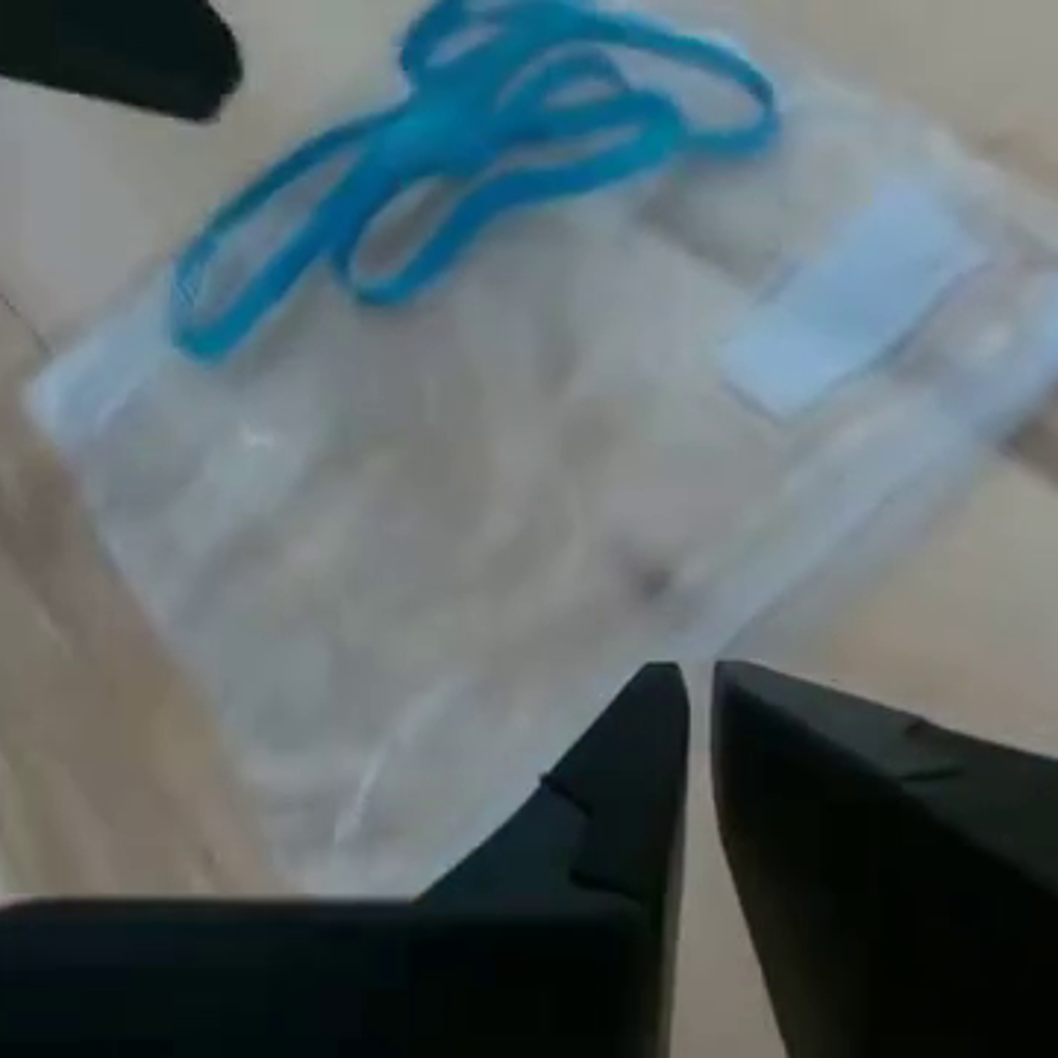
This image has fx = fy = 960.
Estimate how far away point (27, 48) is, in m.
0.117
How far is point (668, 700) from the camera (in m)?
0.092
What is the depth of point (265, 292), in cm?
20.1
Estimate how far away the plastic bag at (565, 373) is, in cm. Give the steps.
Physical size ≈ 16.6 cm
Endpoints: (182, 662), (908, 116)
Size in the image = sqrt((908 - 182)^2 + (662 - 116)^2) = 908 px
Depth = focal length * physical size / size in the image = 960 * 16.6 / 908 = 17.6 cm
